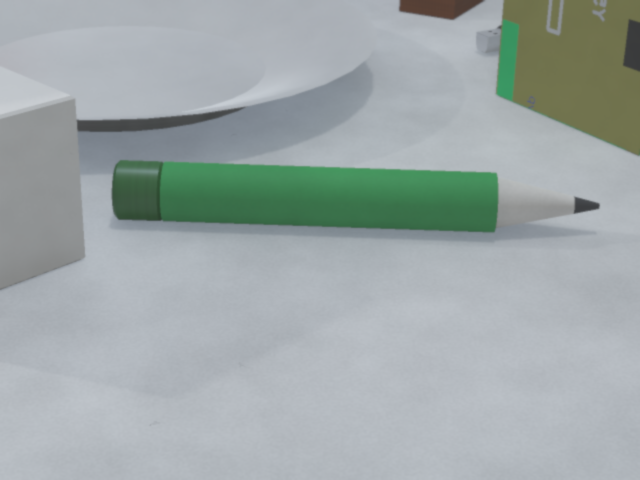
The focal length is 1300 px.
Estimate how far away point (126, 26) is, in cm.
55.6
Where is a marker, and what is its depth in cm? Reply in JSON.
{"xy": [331, 197], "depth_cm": 37.6}
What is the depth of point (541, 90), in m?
0.475
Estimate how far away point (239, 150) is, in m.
0.441
